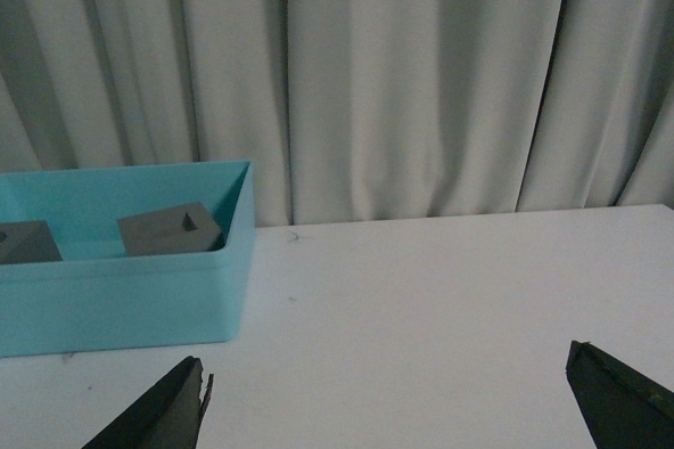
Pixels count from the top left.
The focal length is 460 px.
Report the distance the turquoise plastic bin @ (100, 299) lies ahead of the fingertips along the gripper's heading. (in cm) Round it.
~24 cm

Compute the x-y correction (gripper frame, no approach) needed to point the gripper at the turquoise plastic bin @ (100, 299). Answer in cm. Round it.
21 cm to the left, then 15 cm down

